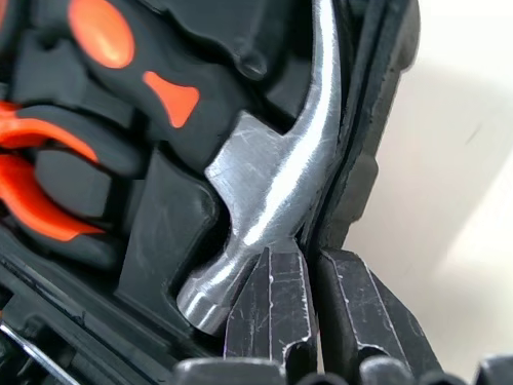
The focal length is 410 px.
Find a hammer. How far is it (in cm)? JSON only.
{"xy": [268, 174], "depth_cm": 8.6}
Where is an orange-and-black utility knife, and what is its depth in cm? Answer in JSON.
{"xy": [193, 97], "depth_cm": 9.0}
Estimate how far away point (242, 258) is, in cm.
9.3
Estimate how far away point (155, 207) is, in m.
0.10
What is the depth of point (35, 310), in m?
0.12
